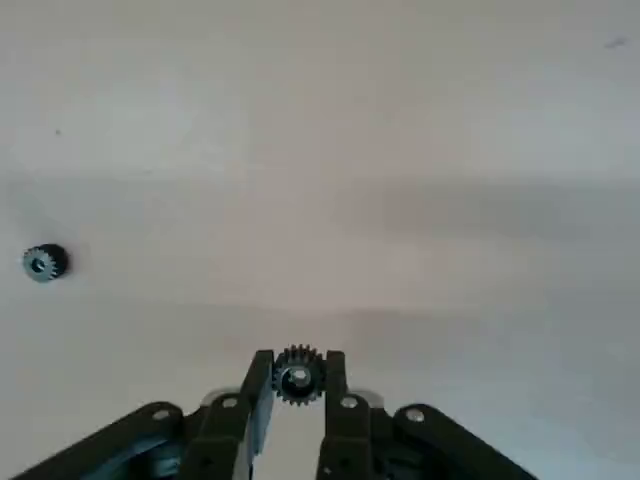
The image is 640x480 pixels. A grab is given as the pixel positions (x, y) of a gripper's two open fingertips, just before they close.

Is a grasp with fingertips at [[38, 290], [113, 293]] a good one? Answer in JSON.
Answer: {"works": false, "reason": "slips"}

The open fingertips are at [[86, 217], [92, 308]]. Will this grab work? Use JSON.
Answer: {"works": false, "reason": "misses"}

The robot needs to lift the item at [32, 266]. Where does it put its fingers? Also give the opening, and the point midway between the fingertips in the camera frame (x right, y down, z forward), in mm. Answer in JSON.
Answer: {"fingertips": [[34, 228], [63, 295]], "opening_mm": 43, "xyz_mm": [-165, 10, 233]}

